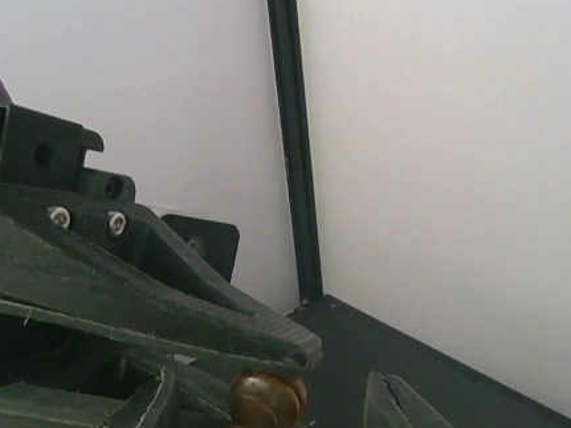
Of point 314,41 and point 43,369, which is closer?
point 43,369

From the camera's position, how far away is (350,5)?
64.3 centimetres

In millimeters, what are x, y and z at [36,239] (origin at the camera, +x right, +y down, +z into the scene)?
(-48, 5, 97)

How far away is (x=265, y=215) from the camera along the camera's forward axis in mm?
802

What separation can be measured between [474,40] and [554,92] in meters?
0.10

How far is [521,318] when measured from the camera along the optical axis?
58.2cm

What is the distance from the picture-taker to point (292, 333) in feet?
0.35

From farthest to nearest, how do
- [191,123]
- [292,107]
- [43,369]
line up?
[292,107]
[191,123]
[43,369]

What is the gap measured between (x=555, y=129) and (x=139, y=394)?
0.50 meters

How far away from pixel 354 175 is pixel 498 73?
0.25 m

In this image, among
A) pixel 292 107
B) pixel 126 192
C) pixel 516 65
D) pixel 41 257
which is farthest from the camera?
pixel 292 107

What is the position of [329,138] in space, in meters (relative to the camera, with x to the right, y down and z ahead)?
(0.062, -0.108, 0.748)

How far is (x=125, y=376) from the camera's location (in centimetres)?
14.0

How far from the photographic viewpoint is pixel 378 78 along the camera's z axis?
643mm

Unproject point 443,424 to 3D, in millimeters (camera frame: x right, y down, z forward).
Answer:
(22, 29, 72)

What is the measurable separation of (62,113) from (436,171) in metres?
0.44

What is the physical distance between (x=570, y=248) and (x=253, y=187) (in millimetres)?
423

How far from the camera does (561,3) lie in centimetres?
45.5

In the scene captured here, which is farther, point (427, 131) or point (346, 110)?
point (346, 110)

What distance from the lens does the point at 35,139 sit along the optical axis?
13.5 cm

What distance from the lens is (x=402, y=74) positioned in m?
0.61

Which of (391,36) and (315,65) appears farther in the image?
(315,65)

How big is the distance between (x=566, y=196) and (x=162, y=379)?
1.659 feet
